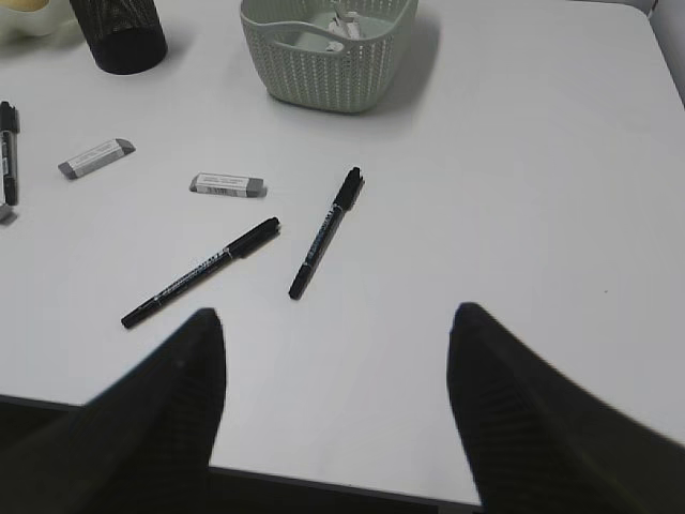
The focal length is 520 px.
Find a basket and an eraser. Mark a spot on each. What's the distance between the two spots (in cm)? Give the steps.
Basket: at (286, 48), depth ≈ 46.3 cm
Eraser: at (208, 182), depth ≈ 45.0 cm
Offset in the image plane ≈ 13.6 cm
Depth offset = 46.3 - 45.0 = 1.3 cm
Total distance = sqrt(offset in the image plane^2 + depth offset^2) = sqrt(13.6^2 + 1.3^2) = 13.7 cm
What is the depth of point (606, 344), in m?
0.37
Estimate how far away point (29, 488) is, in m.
0.06
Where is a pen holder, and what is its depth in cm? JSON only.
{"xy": [122, 29], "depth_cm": 53.4}
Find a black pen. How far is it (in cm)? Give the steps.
Position in the image: (260, 235)
Edge pixels: (122, 324), (278, 224)
Size in the image = sqrt((278 - 122)^2 + (324 - 224)^2) = 185 px
Physical size ≈ 13.5 cm
Depth = focal length * physical size / size in the image = 520 * 13.5 / 185 = 37.9 cm
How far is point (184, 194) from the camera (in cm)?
45.5
